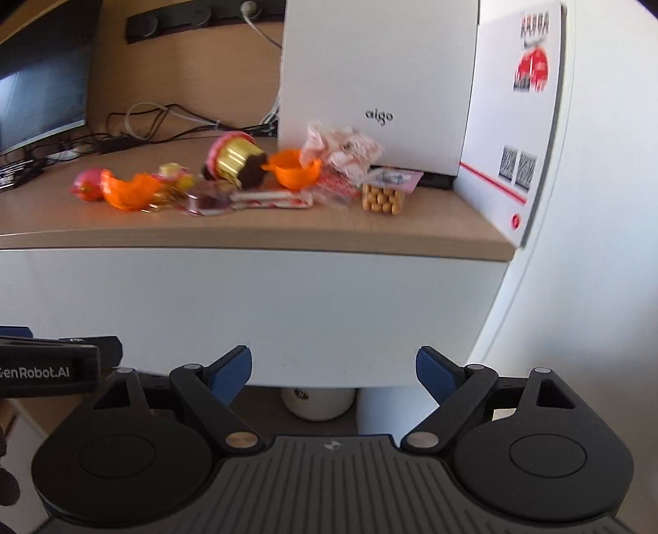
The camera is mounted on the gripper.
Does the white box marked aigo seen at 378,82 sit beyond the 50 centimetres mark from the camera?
No.
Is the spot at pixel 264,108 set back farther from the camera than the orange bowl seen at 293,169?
Yes.
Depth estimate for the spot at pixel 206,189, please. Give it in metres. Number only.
0.25
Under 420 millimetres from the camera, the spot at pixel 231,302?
Yes.
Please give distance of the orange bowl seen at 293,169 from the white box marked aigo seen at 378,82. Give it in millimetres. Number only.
142
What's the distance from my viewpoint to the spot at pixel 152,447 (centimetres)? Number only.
5
